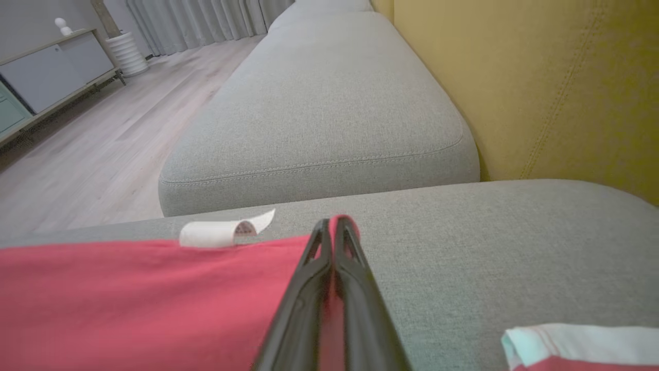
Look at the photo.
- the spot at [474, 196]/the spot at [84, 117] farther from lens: The spot at [84, 117].
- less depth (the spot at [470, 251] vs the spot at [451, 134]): The spot at [470, 251].
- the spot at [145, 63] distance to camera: 259.4 centimeters.
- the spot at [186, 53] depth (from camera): 286.0 centimeters.
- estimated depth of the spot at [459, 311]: 16.2 centimeters.
